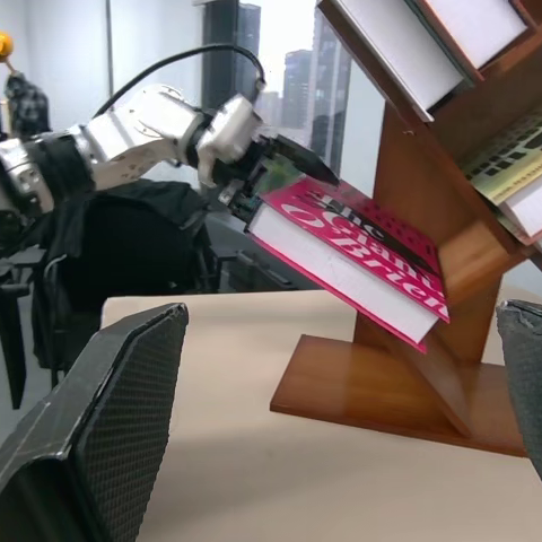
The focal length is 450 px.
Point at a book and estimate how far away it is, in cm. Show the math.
Position in the image: (330, 232)
Edge pixels: (270, 192), (448, 310)
Span in pixels = √((448 - 270)² + (310 - 192)²) = 214 px
True span ≈ 16.3 cm
Depth = focal length · true span / span in pixels = 450 · 16.3 / 214 = 34.3 cm
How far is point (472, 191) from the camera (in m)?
0.354
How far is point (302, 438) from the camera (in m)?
0.394
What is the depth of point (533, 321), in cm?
8.5
